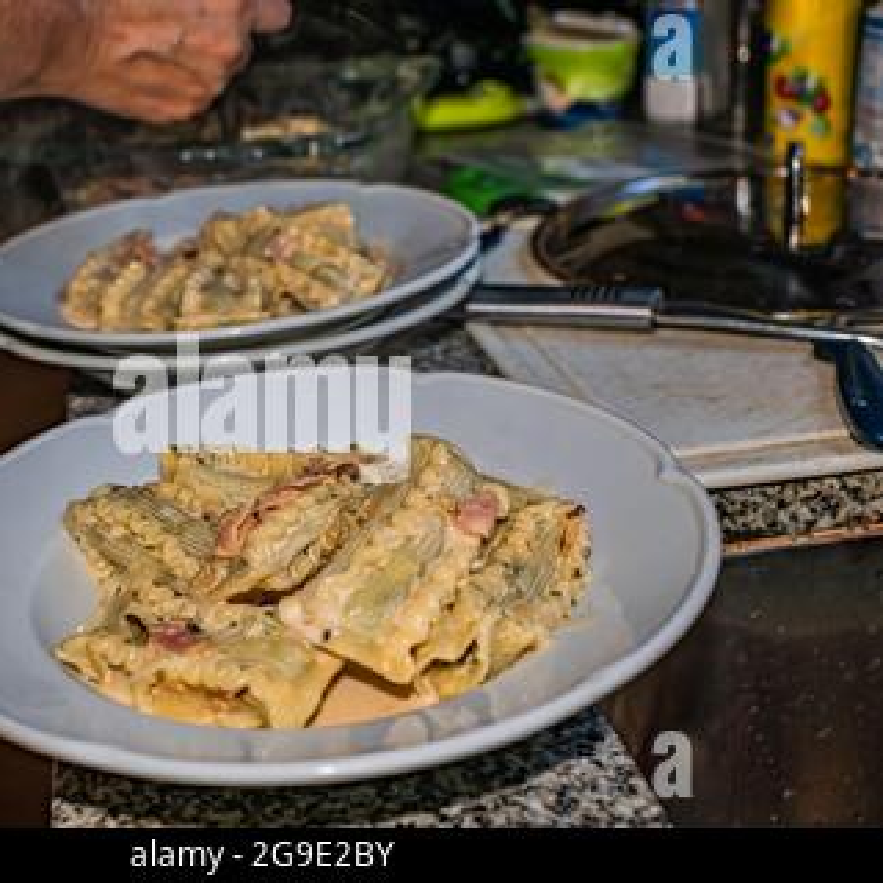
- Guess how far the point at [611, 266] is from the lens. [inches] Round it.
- approx. 47in
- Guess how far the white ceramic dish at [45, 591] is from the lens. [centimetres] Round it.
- approx. 87cm
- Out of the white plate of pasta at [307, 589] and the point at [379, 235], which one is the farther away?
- the point at [379, 235]
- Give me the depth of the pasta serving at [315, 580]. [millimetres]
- approx. 812mm
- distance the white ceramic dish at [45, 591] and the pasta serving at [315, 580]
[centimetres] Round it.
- approx. 11cm
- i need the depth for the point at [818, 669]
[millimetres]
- approx. 987mm
